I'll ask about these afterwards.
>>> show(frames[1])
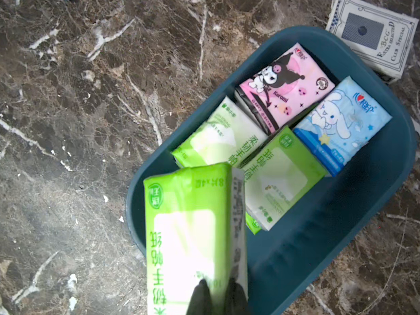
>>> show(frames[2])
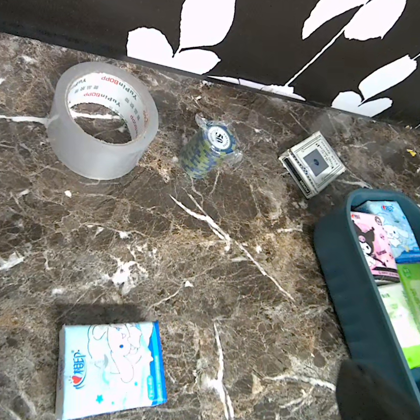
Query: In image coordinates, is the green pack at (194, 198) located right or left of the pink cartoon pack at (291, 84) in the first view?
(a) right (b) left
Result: b
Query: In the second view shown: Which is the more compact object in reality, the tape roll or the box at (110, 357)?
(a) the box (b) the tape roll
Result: a
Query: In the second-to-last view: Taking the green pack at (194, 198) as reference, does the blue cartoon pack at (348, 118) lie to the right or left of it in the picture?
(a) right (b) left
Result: a
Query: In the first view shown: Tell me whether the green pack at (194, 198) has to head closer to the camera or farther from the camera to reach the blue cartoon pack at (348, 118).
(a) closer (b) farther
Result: b
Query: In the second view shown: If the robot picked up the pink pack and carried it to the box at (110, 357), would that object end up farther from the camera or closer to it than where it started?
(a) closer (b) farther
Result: a
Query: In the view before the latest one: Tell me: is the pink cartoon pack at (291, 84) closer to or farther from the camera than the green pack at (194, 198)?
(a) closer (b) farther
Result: b
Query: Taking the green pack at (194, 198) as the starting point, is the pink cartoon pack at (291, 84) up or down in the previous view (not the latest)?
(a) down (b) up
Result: b
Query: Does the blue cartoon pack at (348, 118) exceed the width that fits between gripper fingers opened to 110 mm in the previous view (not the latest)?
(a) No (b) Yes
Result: a
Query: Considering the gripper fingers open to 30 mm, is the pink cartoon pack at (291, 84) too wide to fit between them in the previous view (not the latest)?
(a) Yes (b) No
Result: a
